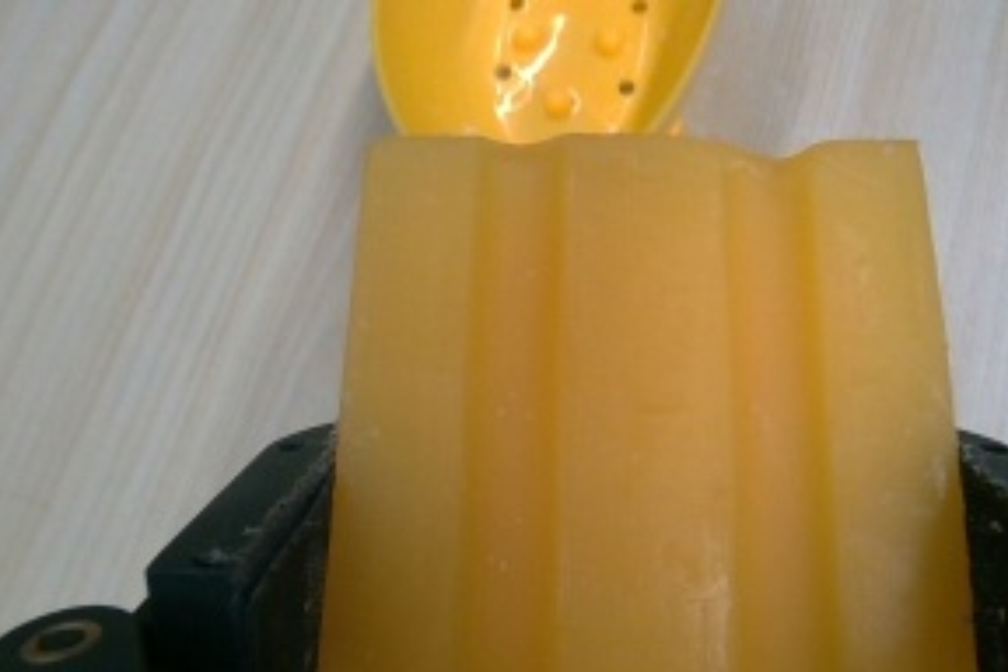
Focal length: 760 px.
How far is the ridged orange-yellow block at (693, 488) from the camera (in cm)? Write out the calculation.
Physical size: about 6.5 cm
Edges: (337, 488), (957, 488)
Size in pixels = 957 - 337 = 620 px
Distance from the camera = focal length * physical size / size in pixels = 760 * 6.5 / 620 = 8.0 cm
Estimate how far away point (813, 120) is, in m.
0.208
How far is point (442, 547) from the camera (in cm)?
7.8
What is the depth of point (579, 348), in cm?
8.1
